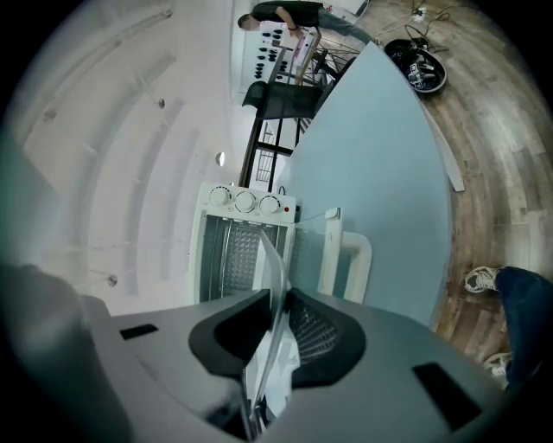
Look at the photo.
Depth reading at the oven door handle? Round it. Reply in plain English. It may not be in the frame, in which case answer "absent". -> Its depth is about 6 inches.
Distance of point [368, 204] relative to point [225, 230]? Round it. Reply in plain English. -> About 21 inches.
